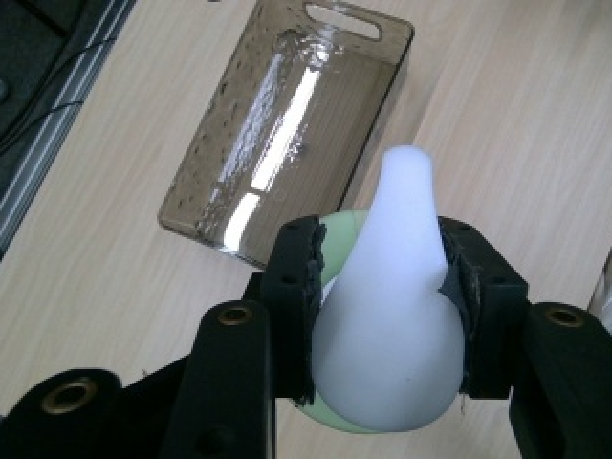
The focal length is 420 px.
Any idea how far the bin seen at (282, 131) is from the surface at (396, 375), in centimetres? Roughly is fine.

41

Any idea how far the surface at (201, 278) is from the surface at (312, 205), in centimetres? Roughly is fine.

14

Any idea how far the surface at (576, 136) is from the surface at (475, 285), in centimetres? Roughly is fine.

42

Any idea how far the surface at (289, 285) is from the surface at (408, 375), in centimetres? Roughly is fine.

3

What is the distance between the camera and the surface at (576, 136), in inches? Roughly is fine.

16

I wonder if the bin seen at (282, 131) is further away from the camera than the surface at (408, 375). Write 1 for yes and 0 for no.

1

